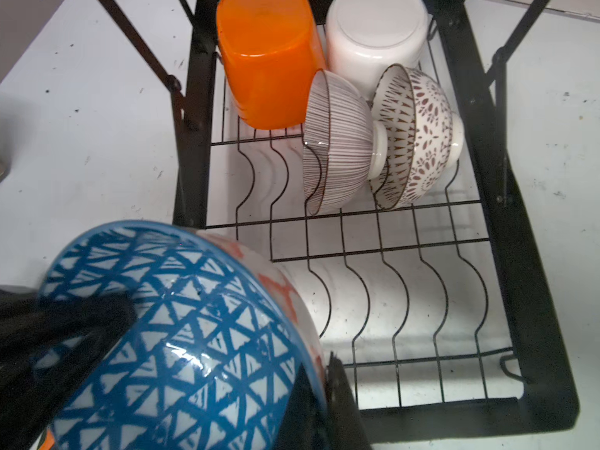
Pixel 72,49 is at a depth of 16 inches.
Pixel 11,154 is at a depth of 14 inches.
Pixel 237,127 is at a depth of 13 inches.
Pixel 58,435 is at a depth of 4 inches.
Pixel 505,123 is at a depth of 8 inches.
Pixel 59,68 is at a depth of 15 inches.
